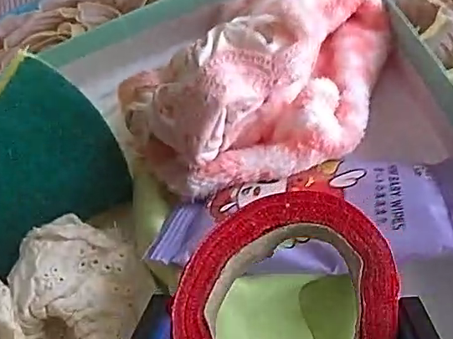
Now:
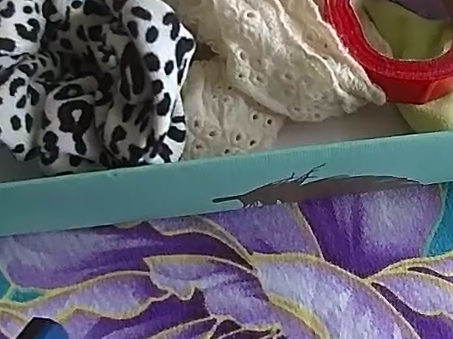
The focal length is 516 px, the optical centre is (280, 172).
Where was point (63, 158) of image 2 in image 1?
out of view
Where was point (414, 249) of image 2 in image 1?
out of view
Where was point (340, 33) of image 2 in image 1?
out of view
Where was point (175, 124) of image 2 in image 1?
out of view
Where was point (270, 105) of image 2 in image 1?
out of view
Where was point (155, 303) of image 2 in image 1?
out of view
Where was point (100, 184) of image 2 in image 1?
out of view
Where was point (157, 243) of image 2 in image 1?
out of view
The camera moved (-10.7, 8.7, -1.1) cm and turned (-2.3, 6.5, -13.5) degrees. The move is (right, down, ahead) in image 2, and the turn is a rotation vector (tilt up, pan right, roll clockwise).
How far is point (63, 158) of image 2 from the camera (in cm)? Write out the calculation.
In image 1: out of view, so can't triangulate
Estimated depth ≈ 13.1 cm
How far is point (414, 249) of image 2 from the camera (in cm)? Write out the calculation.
In image 1: out of view, so can't triangulate
Estimated depth ≈ 15.8 cm
